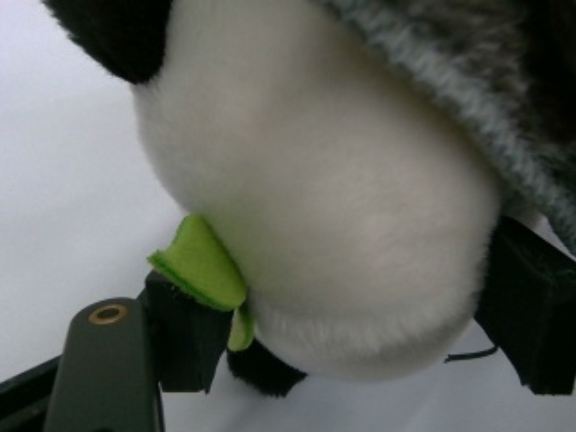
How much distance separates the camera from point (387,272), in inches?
2.8
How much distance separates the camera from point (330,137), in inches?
2.6
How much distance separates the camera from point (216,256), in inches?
3.0
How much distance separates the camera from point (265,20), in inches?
2.8
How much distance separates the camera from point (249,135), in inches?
3.0
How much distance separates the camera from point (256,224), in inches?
2.8
